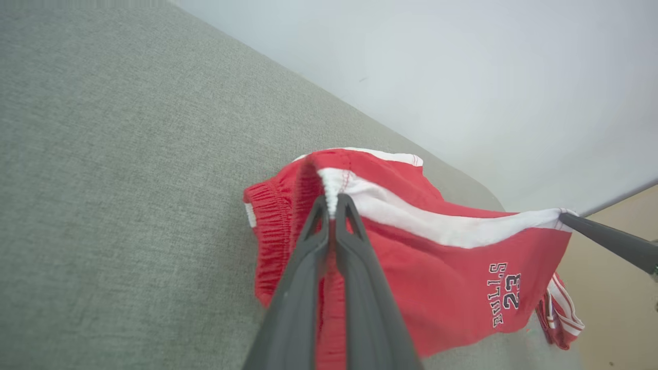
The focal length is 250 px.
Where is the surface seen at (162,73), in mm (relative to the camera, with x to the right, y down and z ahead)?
(-141, -104, 204)

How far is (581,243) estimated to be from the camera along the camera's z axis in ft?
3.454

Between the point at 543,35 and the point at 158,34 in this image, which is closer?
the point at 158,34

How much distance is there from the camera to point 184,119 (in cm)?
19.1

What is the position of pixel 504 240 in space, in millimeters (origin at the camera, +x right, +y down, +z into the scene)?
(174, 44, 246)

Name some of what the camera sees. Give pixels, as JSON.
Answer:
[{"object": "garment", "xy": [437, 267]}]

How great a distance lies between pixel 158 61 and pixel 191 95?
0.044 meters

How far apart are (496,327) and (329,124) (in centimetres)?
29.1

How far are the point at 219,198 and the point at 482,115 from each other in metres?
0.720

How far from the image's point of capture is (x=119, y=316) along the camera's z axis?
116 mm

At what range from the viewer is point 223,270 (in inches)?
6.00

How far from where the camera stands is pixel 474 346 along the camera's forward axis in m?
0.263

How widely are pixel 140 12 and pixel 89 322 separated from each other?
0.286 m

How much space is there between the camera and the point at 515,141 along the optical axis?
0.736m

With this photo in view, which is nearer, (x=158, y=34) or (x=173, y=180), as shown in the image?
(x=173, y=180)

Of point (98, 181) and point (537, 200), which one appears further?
point (537, 200)

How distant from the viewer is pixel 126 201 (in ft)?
0.458

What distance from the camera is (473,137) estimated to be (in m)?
0.716
